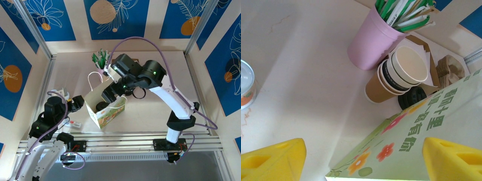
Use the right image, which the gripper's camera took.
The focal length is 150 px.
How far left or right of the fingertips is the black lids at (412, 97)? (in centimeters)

14.2cm to the right.

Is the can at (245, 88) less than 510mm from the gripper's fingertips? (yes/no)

Yes.

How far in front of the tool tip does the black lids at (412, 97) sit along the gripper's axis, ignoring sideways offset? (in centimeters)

30.5cm forward.

